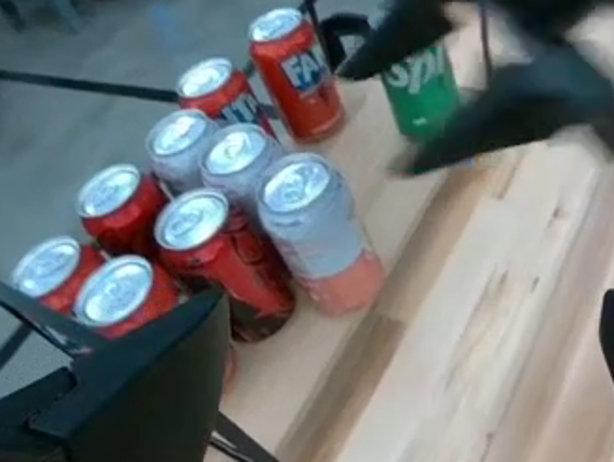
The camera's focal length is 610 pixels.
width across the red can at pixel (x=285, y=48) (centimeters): 6
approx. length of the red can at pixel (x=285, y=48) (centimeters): 13
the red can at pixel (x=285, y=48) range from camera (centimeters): 56
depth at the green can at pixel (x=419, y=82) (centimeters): 53
